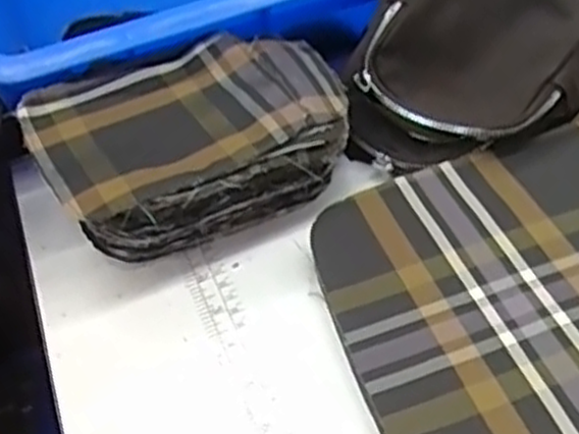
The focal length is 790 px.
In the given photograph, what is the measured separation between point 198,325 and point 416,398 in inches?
4.97

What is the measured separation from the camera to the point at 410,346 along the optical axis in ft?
1.186

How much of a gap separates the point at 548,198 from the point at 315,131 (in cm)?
13.1

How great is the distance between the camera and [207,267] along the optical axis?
44.1cm

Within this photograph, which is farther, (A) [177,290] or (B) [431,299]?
(A) [177,290]

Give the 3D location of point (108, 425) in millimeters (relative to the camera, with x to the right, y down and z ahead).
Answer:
(-86, 99, 375)

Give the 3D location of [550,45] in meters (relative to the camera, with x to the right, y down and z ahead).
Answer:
(0.154, -0.101, 0.459)

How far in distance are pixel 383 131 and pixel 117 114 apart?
159 mm

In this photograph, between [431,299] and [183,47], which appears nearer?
[431,299]

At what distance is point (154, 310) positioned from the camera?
0.427 m

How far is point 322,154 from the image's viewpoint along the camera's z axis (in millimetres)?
441

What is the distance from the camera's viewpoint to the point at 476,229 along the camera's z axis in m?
0.405

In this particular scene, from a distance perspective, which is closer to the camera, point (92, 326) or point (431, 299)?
point (431, 299)

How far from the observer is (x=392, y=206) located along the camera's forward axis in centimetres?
42.7

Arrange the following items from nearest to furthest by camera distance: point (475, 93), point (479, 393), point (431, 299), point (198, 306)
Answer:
point (479, 393)
point (431, 299)
point (198, 306)
point (475, 93)

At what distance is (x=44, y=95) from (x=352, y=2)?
208 millimetres

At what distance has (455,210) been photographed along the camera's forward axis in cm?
41.9

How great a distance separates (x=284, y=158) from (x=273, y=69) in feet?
0.237

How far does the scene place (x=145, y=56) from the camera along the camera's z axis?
497 millimetres

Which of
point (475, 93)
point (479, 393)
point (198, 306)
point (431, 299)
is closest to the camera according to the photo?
point (479, 393)

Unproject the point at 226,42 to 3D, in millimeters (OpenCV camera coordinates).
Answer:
(-40, -111, 500)

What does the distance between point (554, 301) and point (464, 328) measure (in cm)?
4.5

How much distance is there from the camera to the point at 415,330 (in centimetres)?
36.7
